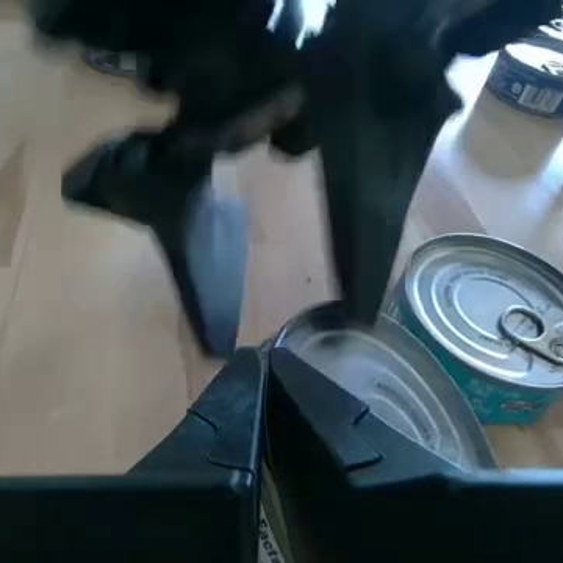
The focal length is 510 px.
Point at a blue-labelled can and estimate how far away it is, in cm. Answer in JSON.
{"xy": [504, 319], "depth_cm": 21.2}
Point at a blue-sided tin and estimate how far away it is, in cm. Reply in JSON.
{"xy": [549, 72], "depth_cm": 39.6}
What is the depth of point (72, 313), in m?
0.23
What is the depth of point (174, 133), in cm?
18.5
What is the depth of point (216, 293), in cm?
18.1
